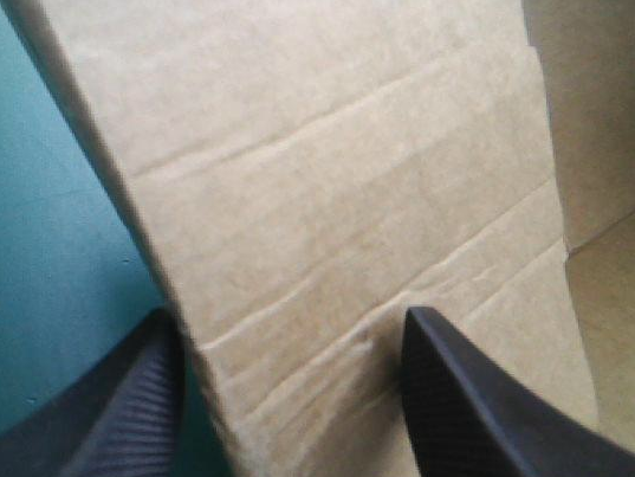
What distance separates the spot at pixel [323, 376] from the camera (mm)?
about 120 millimeters
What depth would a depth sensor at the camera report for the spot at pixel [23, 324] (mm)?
about 289 millimeters
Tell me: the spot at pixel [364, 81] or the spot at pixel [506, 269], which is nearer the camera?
the spot at pixel [364, 81]
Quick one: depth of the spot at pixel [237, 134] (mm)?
about 103 millimeters
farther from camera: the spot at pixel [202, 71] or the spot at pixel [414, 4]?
the spot at pixel [414, 4]
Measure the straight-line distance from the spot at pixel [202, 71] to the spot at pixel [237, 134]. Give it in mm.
about 12 millimeters
